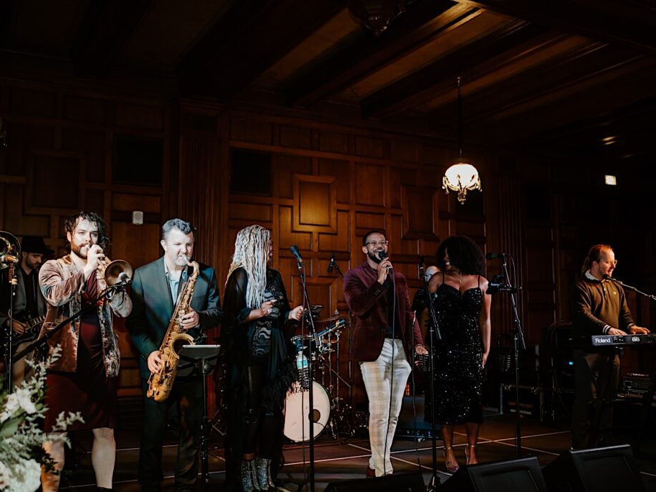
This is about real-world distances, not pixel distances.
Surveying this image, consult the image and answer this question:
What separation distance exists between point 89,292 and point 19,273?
207cm

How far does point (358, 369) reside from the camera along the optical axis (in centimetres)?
776

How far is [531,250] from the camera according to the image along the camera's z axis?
9167 mm

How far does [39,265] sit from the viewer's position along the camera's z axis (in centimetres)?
559

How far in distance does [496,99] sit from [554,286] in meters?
3.11

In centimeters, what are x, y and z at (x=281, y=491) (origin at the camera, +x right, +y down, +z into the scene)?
(-29, 152, 399)

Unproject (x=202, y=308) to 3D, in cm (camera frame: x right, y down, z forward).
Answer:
(-74, 37, 380)

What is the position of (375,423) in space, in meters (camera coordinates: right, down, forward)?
(0.31, 1.15, 4.18)

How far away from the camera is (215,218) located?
7.16m

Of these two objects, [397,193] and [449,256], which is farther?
[397,193]

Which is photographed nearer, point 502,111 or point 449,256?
point 449,256

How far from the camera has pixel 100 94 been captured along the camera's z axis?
6.83 m

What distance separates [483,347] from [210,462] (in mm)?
2428

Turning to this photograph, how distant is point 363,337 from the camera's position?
4.18 meters

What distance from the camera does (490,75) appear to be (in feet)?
23.2

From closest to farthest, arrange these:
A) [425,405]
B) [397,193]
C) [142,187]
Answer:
[425,405], [142,187], [397,193]

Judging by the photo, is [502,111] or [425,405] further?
[502,111]

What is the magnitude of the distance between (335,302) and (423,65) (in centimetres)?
290

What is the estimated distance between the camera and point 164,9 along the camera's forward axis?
572 centimetres

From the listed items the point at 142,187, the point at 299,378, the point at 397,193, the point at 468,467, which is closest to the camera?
the point at 468,467

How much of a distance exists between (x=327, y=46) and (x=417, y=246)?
297 cm

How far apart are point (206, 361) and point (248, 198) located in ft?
13.3

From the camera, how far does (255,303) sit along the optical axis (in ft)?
13.2
